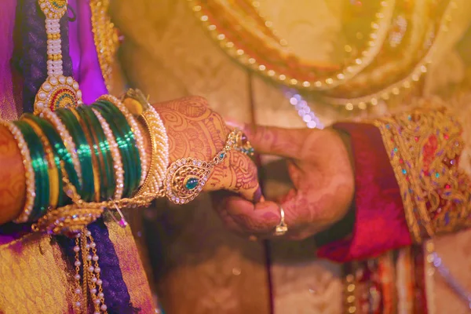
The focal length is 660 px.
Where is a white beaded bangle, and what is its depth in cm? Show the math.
Location: (134, 131)
Edges: (111, 95), (146, 176)
Apparent size = √((146 - 111)² + (176 - 95)²) = 88 px
Actual size ≈ 5.4 cm
Distance = focal length · actual size / apparent size = 660 · 5.4 / 88 = 40.5 cm
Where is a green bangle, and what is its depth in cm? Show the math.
Location: (38, 169)
Edges: (28, 124), (43, 215)
Apparent size = √((43 - 28)² + (215 - 124)²) = 92 px
Actual size ≈ 5.3 cm
Distance = focal length · actual size / apparent size = 660 · 5.3 / 92 = 38.0 cm
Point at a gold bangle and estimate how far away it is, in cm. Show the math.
Location: (155, 141)
Edges: (140, 90), (162, 195)
Apparent size = √((162 - 140)² + (195 - 90)²) = 107 px
Actual size ≈ 6.8 cm
Distance = focal length · actual size / apparent size = 660 · 6.8 / 107 = 41.9 cm
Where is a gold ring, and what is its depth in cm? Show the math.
Location: (282, 224)
Edges: (280, 235), (282, 207)
Apparent size = √((282 - 280)² + (235 - 207)²) = 28 px
Actual size ≈ 2.2 cm
Distance = focal length · actual size / apparent size = 660 · 2.2 / 28 = 51.9 cm
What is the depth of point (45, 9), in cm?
43.7
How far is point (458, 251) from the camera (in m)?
0.622
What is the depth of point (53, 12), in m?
0.441
